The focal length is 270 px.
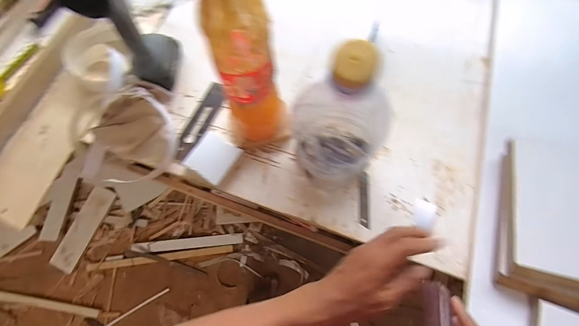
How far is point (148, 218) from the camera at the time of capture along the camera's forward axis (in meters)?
1.260

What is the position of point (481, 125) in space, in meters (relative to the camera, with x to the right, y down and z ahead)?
(0.352, -0.068, 0.503)

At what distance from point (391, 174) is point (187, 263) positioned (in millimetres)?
1030

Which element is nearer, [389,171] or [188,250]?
[389,171]

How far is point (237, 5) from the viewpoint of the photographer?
9.98 inches

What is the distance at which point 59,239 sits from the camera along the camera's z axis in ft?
4.079

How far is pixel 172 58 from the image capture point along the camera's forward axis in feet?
1.913

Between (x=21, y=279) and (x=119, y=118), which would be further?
(x=21, y=279)

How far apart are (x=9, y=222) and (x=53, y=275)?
97.5 cm

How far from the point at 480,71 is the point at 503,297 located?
0.403 m

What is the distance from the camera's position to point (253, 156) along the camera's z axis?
51.0cm

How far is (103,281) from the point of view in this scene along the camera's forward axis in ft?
3.899

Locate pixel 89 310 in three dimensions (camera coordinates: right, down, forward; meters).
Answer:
(-0.855, 0.630, 1.179)

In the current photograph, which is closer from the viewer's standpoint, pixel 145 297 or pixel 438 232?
pixel 438 232

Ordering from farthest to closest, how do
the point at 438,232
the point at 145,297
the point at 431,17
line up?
the point at 145,297, the point at 431,17, the point at 438,232

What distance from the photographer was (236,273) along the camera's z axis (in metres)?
1.188

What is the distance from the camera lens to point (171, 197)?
128.3cm

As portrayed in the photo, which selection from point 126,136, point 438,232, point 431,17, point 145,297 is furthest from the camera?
point 145,297

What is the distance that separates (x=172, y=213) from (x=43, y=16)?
2.790ft

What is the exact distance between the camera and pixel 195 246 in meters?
1.203

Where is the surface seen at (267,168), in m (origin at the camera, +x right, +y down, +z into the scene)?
(-0.040, 0.010, 0.503)

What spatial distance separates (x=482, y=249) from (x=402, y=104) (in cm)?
28.4

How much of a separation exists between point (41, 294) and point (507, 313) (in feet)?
5.417
